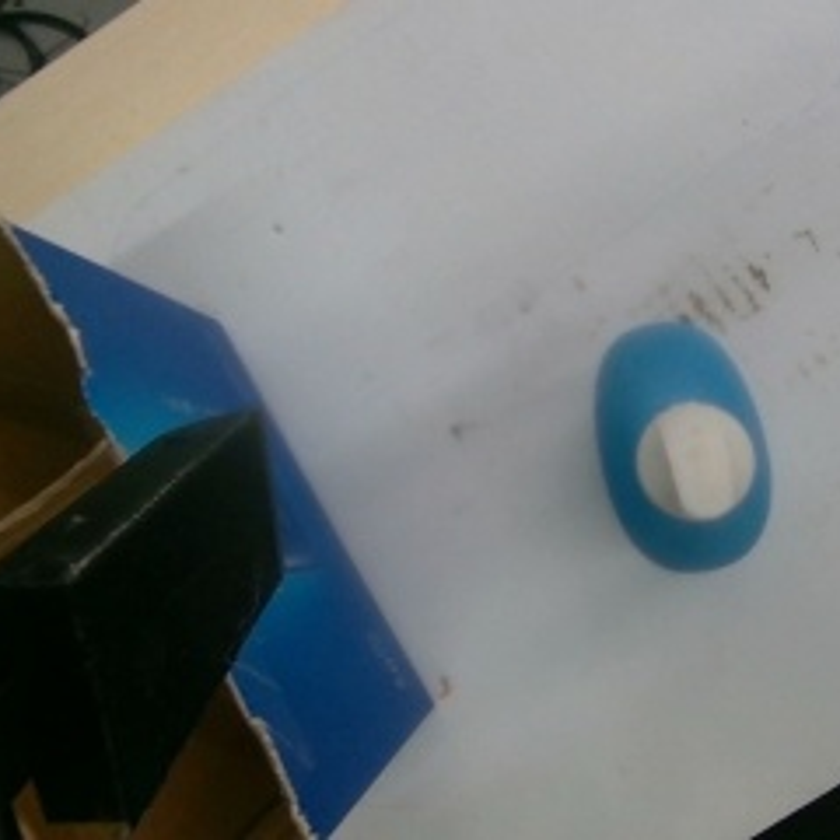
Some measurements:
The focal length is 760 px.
Splitting the photo down the middle, which half would be wrong to throw away if the white cap at pixel (x=694, y=456) is needed, right or left?
A: right
B: left
A
To get the box at pixel (x=8, y=365) more centred, should the arm rotate the camera a bit left?
A: no
B: yes
B
